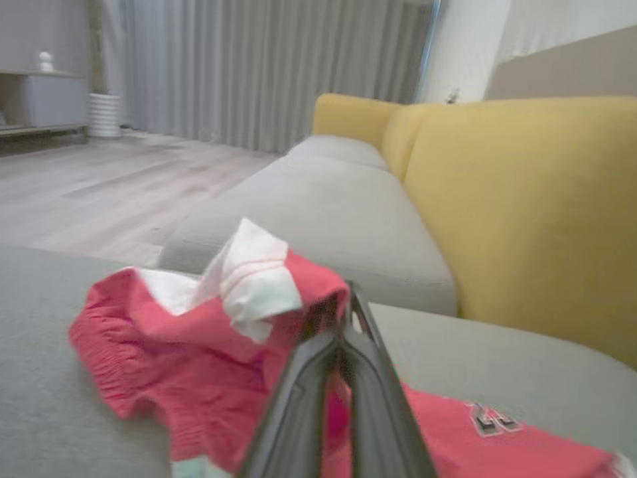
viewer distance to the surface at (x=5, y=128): 79.5 in.
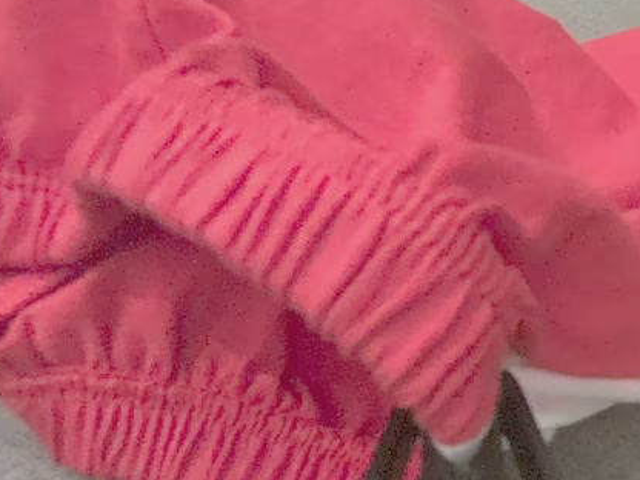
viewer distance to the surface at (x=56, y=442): 5.3 in.
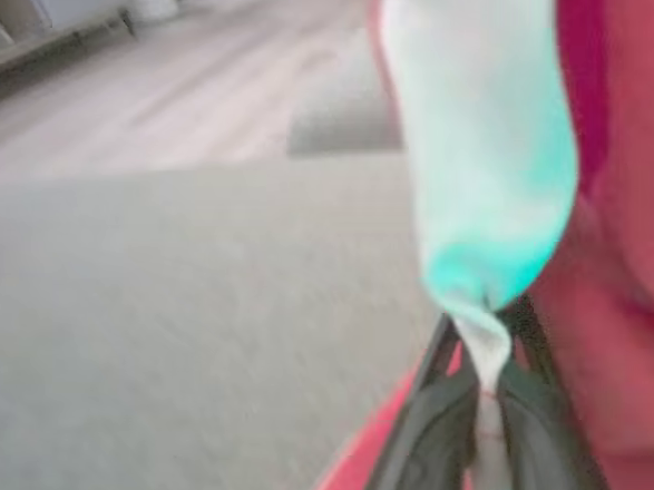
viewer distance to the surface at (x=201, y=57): 92.7 in.
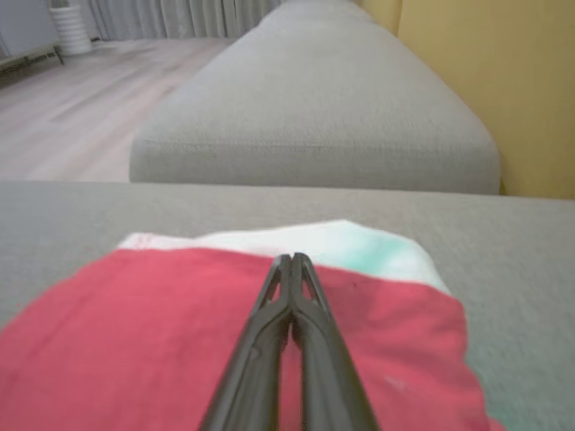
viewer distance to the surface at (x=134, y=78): 76.5 in.
